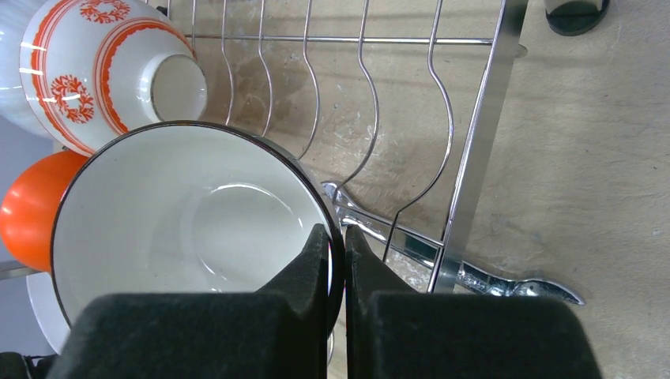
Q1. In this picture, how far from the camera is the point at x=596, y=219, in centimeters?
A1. Around 15.4 centimeters.

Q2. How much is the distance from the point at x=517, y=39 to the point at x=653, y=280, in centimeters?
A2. It's about 12.4 centimeters.

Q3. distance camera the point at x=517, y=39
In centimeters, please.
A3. I'd say 16.7 centimeters.

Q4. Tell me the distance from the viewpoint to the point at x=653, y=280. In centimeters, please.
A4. Close to 14.4 centimeters.

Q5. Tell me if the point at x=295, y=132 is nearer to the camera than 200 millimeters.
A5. no

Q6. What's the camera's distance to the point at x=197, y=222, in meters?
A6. 0.158 meters or so.

